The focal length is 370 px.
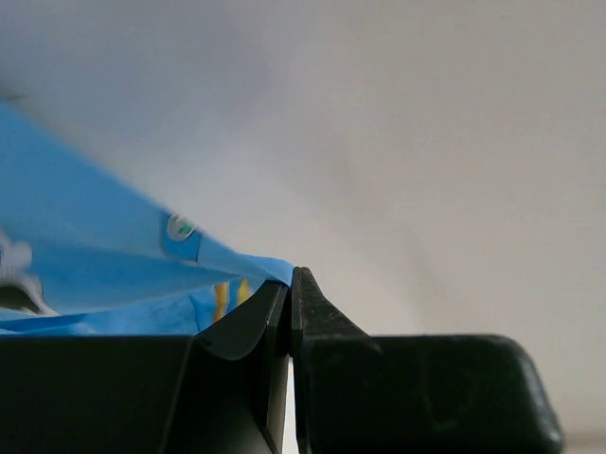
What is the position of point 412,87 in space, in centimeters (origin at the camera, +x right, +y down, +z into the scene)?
(8.5, -11.5, 29.4)

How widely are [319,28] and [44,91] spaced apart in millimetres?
281

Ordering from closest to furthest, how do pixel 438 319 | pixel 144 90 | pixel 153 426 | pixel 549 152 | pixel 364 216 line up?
pixel 153 426
pixel 549 152
pixel 144 90
pixel 364 216
pixel 438 319

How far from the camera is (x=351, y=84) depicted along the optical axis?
11.83 inches

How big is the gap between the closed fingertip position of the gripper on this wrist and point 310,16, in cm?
21.1

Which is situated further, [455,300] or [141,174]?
[455,300]

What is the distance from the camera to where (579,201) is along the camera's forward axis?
34.7cm

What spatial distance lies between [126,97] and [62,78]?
6.3 cm

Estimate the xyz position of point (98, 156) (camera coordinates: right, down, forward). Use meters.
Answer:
(-0.230, -0.084, 0.408)

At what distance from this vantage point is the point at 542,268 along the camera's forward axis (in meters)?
0.416

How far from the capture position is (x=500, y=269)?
428mm

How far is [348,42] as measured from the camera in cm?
27.7

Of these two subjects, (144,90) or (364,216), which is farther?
(364,216)

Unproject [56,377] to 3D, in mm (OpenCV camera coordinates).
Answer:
(-22, 13, 32)

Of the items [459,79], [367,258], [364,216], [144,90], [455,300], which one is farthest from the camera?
[455,300]

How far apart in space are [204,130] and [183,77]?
0.171 feet

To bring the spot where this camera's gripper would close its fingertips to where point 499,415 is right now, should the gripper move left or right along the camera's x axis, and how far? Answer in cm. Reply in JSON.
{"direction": "right", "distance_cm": 2.1}

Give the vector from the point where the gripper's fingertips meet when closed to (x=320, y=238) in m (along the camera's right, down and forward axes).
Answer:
(0.023, -0.008, 0.291)

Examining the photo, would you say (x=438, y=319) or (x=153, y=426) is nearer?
(x=153, y=426)

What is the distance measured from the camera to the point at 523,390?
0.103 feet

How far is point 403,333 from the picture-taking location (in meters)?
0.567

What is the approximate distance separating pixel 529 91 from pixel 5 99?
490 millimetres

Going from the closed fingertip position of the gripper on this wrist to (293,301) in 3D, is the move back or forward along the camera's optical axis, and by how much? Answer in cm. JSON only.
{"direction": "back", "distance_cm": 4.5}

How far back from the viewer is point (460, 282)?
0.456 meters

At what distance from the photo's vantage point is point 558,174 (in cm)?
32.9

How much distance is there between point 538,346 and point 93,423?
633 millimetres

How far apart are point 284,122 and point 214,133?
0.239ft
